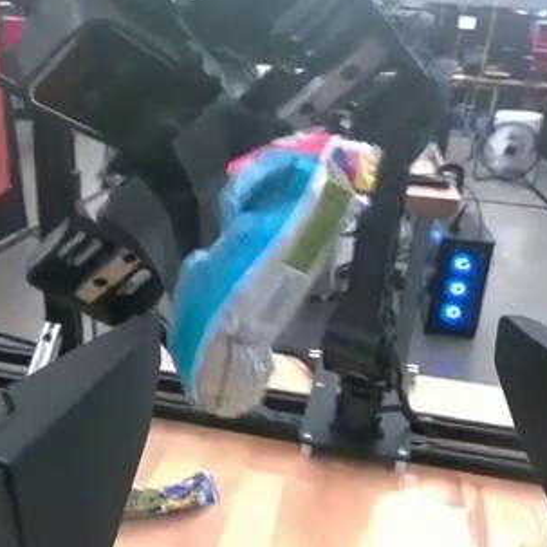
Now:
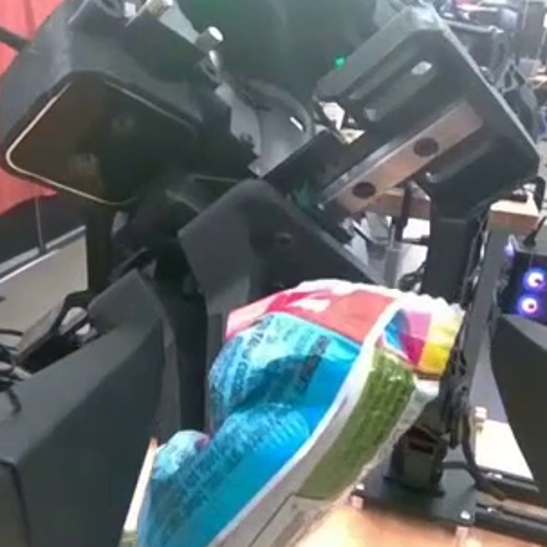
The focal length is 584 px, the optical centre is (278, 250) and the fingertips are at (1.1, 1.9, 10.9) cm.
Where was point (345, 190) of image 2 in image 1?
[292, 109]
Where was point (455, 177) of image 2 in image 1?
[373, 100]
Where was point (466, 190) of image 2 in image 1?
[383, 113]
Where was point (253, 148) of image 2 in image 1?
[221, 83]
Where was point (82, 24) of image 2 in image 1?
out of view
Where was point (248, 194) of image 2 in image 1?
[223, 109]
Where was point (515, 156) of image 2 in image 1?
[416, 85]
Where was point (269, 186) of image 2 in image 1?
[238, 103]
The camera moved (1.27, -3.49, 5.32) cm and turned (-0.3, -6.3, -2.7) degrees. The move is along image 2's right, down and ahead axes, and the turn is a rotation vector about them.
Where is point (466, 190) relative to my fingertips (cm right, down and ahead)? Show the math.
Match in image 1: (383, 113)
Lens distortion: small
Corrected for the turn = (383, 113) rotated by (0.3, 6.3, 2.7) degrees = (458, 113)
Shift in y = 113 − 190 = -77 px
Pixels from centre = 113 − 250 = -137 px
Depth = (focal length × move down − pixels from centre × move ahead) / shift = (584 × (-3.49) − (-137) × 5.32) / (-77) = (-2038.16 − (-728.84)) / (-77) = -1309.32 / (-77) = 17.0 cm
Right of the camera = (x − centre x) × depth / focal length = (466 − 278) × 17.0 / 584 = 5.5 cm
Down from the camera = (y − centre y) × depth / focal length = (190 − 250) × 17.0 / 584 = -1.7 cm
Offset = (right, down, depth) − fingertips = (5.5, -1.7, 17.0) − (1.1, 1.9, 10.9) = (4.4, -3.6, 6.1) cm
Between the fingers? no
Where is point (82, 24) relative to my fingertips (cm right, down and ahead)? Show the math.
Match in image 1: out of view, so can't triangulate
Depth by eye ≈ 16.0 cm
Right of the camera = (x − centre x) × depth / focal length = (82 − 278) × 16.0 / 584 = -5.4 cm
Down from the camera = (y − centre y) × depth / focal length = (24 − 250) × 16.0 / 584 = -6.2 cm
Offset = (right, down, depth) − fingertips = (-5.4, -6.2, 16.0) − (1.1, 1.9, 10.9) = (-6.5, -8.1, 5.1) cm
Between the fingers? no
